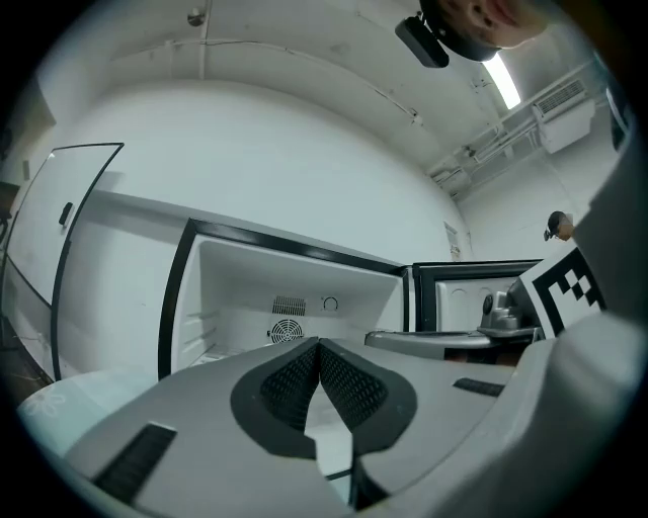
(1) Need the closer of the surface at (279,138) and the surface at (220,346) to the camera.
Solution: surface at (220,346)
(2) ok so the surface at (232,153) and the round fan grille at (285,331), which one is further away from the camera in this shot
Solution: surface at (232,153)
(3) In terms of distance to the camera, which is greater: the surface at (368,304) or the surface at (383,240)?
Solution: surface at (383,240)
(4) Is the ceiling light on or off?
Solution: The ceiling light is on.
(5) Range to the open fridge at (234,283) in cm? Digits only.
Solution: 34.6
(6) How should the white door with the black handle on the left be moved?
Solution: By its black handle
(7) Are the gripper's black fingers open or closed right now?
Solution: The gripper is closed, with its fingertips together.
